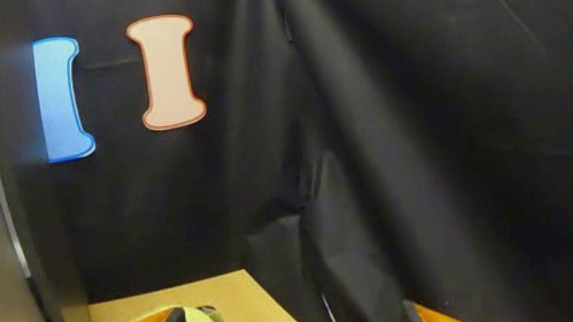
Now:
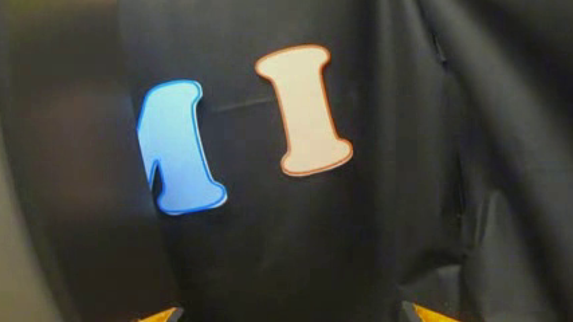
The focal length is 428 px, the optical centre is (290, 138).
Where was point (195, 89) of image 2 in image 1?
[73, 46]
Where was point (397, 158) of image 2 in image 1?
[244, 119]
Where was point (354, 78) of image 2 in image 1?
[212, 47]
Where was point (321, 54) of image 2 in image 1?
[185, 24]
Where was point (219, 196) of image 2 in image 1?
[88, 146]
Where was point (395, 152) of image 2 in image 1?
[242, 113]
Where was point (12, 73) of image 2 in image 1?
out of view
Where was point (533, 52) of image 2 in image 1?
[369, 35]
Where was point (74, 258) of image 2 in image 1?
[18, 171]
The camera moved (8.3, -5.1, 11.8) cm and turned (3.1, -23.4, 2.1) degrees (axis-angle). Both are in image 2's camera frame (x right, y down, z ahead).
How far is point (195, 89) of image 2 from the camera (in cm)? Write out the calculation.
Same point in image 1: (73, 46)
Lens distortion: too large to triangulate
Depth ≈ 85.2 cm
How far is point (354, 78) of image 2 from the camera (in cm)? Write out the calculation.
Same point in image 1: (212, 47)
Lens distortion: too large to triangulate
Depth ≈ 96.6 cm
